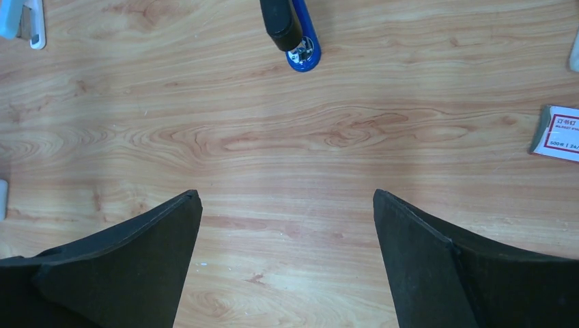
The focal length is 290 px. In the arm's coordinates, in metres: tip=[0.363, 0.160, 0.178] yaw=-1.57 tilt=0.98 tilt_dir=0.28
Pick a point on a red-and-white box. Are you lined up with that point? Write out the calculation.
Red-and-white box: pixel (556, 140)
Where the gripper would land if lowered straight down: (343, 187)
Gap right in the image ≈ 0.170 m
Gap up in the image ≈ 0.038 m
Image right, in the arm's axes = (cos(yaw), sin(yaw)) = (cos(-1.57), sin(-1.57)) = (0.001, -1.000)
Image up, in the arm's axes = (-sin(yaw), cos(yaw)) = (1.000, 0.001)
Move = gap right × image right + gap up × image up = 0.170 × (0.001, -1.000) + 0.038 × (1.000, 0.001) = (0.038, -0.170) m
Target = tip + move = (0.363, 0.160) + (0.038, -0.170) = (0.401, -0.010) m
Length of the move = √(0.038² + (-0.170)²) = 0.174 m
Lined up (within 0.02 m)? 0.174 ≥ 0.02, so no
